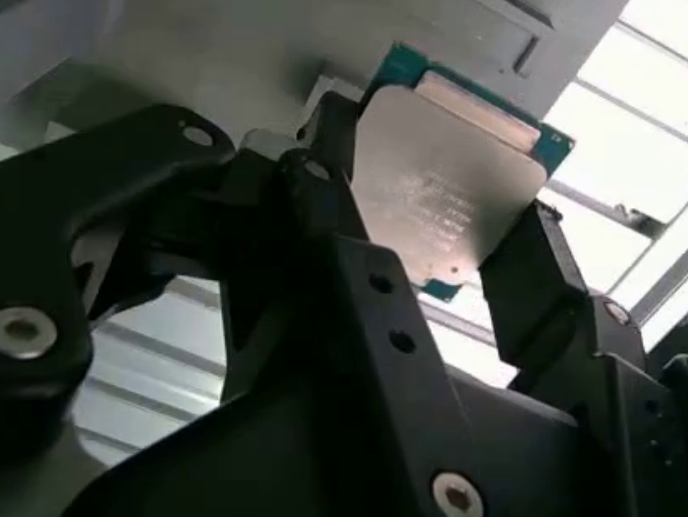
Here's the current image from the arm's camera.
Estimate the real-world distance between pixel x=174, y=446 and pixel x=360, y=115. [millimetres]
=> 85 millimetres
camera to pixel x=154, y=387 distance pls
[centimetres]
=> 33.2 centimetres
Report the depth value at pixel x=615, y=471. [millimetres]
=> 78 millimetres
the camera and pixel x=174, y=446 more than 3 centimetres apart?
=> yep
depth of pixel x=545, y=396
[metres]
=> 0.109 metres
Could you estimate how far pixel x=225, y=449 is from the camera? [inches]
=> 2.7 inches
